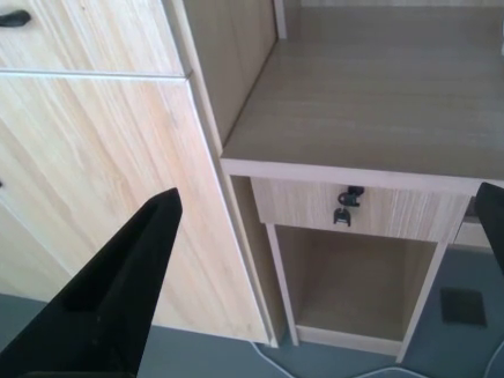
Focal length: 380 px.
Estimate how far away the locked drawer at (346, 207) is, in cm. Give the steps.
Physical size ≈ 28.6 cm
Opposite edges: (256, 199), (461, 219)
Apparent size = sqrt((461 - 256)^2 + (219 - 199)^2) = 206 px
Depth = focal length * physical size / apparent size = 380 * 28.6 / 206 = 52.8 cm
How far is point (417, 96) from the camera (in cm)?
54.2
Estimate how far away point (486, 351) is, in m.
0.98
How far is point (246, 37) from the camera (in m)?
0.54
